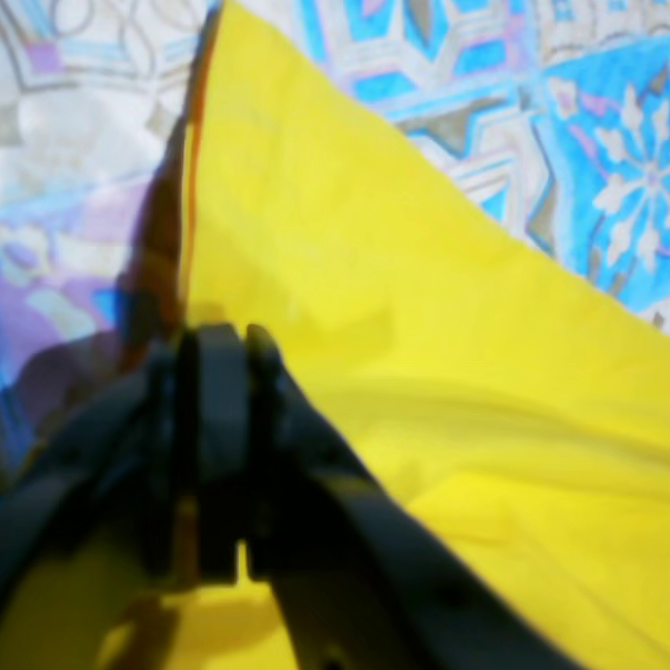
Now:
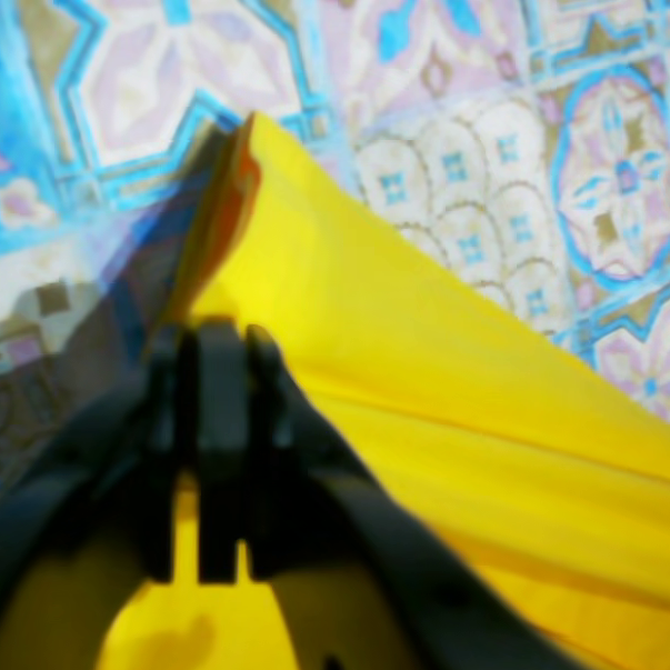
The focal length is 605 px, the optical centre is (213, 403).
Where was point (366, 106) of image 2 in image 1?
hidden
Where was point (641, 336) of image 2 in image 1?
out of view
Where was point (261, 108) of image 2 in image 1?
out of view
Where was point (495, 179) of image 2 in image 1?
hidden
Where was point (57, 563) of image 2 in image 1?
on the gripper
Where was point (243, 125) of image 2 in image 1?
out of view
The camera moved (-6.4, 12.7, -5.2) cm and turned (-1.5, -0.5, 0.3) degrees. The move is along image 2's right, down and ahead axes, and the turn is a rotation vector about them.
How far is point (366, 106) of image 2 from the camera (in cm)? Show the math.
Same point in image 1: hidden, so can't triangulate
Estimated depth ≈ 18.7 cm
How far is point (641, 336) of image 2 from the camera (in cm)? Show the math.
Same point in image 1: out of view, so can't triangulate
Estimated depth ≈ 25.9 cm
